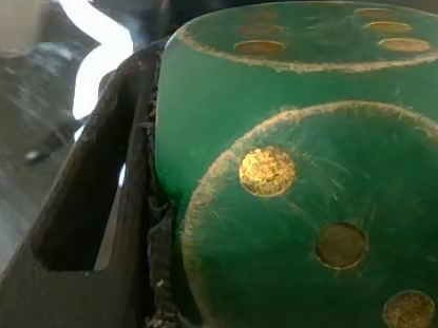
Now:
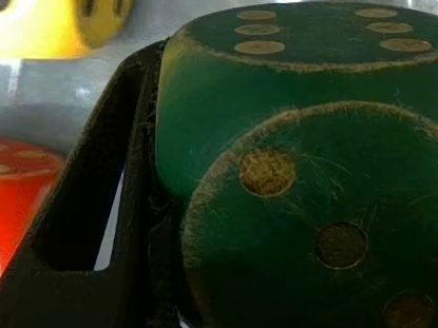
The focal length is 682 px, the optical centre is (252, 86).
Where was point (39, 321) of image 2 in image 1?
on the gripper
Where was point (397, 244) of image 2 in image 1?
on the gripper
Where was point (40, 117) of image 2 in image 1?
out of view
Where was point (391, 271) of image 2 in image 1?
on the gripper
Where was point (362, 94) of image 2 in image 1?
on the gripper
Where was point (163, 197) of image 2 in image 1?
on the gripper
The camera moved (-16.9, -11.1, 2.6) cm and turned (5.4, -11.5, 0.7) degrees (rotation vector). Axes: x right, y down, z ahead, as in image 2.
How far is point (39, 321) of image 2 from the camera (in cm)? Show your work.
Same point in image 1: it moves with the camera, so can't triangulate
Depth by eye ~ 6.8 cm
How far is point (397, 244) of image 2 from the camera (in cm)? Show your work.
Same point in image 1: it moves with the camera, so can't triangulate
Depth by eye ~ 7.8 cm
